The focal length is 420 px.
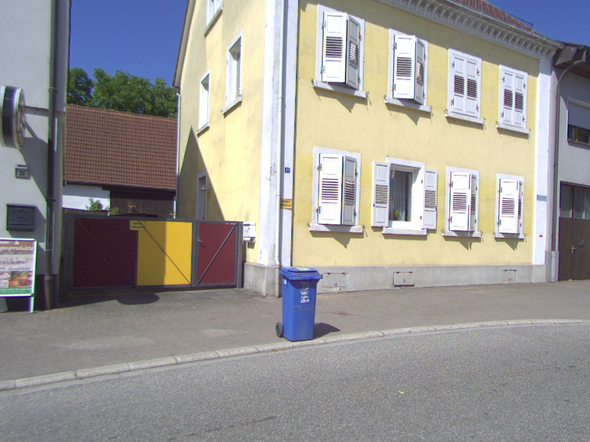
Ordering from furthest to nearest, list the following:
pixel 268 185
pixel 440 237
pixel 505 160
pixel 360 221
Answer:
pixel 505 160 → pixel 440 237 → pixel 360 221 → pixel 268 185

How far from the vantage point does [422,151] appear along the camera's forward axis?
11.1 meters

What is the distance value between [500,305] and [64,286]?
8663mm

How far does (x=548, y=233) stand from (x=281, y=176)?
9.43 m

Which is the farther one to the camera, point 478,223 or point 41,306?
point 478,223

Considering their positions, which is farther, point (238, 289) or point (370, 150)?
point (370, 150)

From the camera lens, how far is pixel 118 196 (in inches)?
1063

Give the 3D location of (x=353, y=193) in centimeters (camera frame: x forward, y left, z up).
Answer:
(1004, -139, 62)

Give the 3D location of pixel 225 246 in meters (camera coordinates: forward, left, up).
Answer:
(9.87, 1.61, -0.58)

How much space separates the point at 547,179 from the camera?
13.3 m

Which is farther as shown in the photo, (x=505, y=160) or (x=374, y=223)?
(x=505, y=160)

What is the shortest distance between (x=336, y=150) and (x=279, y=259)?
2.77 m

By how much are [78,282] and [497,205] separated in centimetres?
1107

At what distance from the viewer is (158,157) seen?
29537 millimetres

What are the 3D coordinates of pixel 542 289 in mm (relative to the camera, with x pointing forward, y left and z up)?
(10904, -6494, -1721)

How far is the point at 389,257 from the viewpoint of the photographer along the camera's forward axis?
1055 centimetres

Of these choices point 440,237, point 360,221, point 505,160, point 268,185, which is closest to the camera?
point 268,185

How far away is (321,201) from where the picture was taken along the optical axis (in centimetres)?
956

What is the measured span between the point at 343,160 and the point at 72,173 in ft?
71.8

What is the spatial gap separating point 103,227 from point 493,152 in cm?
1058

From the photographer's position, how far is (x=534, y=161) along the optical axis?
13.1 m

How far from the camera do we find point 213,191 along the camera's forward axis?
12467 millimetres

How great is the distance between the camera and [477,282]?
11598 millimetres
